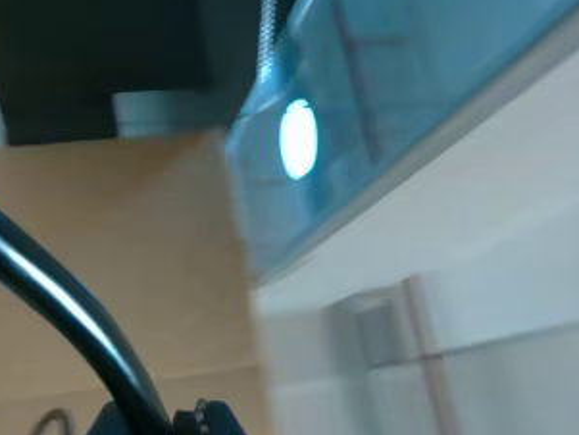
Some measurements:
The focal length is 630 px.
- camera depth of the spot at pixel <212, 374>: 0.99 meters
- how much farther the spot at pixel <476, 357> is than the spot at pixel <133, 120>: 2.03 meters
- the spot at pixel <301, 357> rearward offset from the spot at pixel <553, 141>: 1.89 meters
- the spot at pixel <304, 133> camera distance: 2.37 meters
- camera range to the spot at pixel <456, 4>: 1.44 meters
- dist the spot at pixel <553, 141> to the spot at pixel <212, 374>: 1.12 meters
